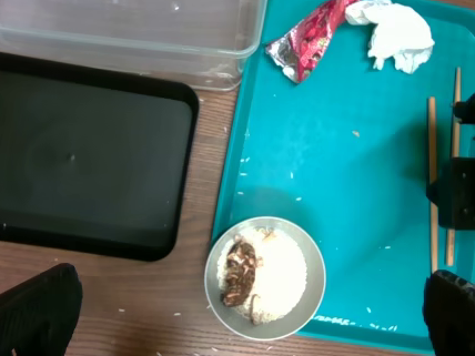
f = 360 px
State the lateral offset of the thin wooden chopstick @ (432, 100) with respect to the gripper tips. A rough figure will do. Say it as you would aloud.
right: two hundred seventeen millimetres
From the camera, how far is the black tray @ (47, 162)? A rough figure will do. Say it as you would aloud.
three hundred eighty-nine millimetres
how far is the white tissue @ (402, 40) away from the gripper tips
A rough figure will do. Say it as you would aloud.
three hundred ninety-two millimetres
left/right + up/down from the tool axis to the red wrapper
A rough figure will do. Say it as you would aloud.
right: forty-six millimetres and up: one millimetre
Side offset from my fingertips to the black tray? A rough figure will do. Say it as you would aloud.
left: two hundred twenty-five millimetres
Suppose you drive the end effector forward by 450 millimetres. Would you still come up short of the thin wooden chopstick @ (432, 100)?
no
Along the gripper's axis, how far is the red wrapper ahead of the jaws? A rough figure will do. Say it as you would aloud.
three hundred forty-six millimetres
